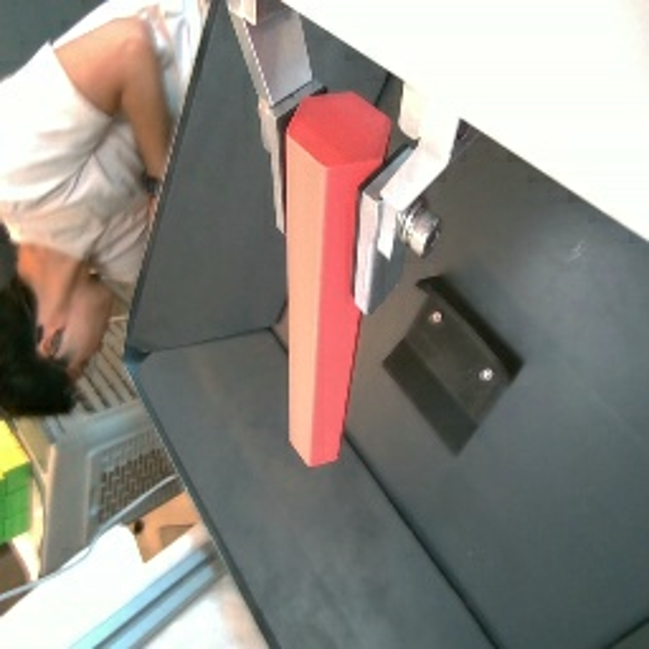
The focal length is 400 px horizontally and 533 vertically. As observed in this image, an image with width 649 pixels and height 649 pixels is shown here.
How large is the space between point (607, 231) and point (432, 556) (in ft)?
1.17

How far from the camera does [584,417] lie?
0.41 m

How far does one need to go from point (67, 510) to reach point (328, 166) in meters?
1.22

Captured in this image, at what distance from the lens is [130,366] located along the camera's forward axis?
0.64 metres

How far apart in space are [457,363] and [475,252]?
3.93 inches

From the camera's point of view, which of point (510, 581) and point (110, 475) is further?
point (110, 475)

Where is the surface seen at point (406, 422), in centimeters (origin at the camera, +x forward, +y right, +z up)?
(52.3, 11.8, -9.7)

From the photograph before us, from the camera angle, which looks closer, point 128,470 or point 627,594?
point 627,594

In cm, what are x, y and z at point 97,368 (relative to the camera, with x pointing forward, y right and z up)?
(120.8, -67.5, -10.3)

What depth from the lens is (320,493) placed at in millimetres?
550

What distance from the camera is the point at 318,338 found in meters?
0.15

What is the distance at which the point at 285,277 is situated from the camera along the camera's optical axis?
597 mm

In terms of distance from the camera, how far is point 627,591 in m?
0.40

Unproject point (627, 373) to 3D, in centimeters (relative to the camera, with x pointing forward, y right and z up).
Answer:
(38.2, 30.2, -3.6)

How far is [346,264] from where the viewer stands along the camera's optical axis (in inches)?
5.34

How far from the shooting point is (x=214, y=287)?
600 millimetres

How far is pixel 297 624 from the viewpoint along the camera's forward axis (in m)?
0.50

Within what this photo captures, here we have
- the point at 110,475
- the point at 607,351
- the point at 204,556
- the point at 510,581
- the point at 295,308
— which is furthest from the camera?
the point at 110,475

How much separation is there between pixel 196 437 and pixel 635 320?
1.791 ft

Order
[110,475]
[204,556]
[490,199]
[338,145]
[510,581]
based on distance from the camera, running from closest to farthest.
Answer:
[338,145]
[490,199]
[510,581]
[204,556]
[110,475]

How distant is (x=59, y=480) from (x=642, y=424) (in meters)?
1.18

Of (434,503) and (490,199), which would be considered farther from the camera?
(434,503)

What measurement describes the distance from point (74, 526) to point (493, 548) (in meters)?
1.09
